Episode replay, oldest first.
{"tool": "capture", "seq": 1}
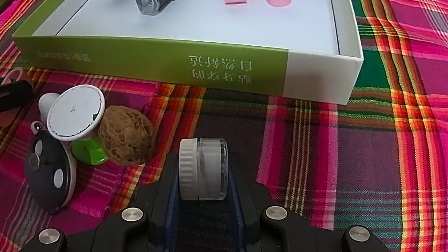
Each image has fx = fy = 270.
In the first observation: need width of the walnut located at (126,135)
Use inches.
1.1
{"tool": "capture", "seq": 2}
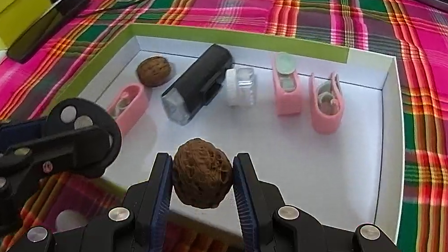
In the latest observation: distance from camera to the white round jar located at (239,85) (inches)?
7.4
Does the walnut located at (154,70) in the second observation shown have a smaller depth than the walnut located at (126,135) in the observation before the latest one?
nope
